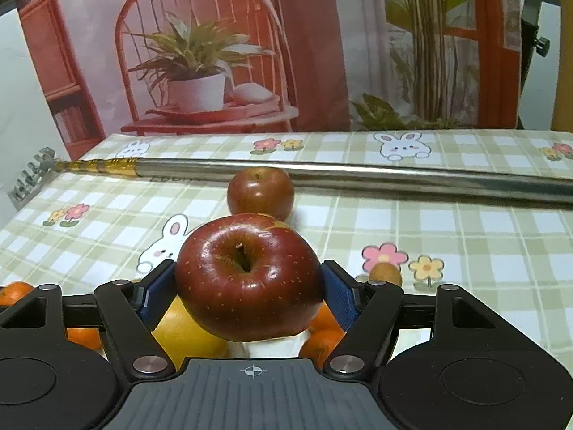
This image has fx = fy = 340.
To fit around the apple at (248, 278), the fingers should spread 2 inches.
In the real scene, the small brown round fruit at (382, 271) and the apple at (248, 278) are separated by 6 inches, point to point.
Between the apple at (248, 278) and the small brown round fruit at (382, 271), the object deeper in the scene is the small brown round fruit.
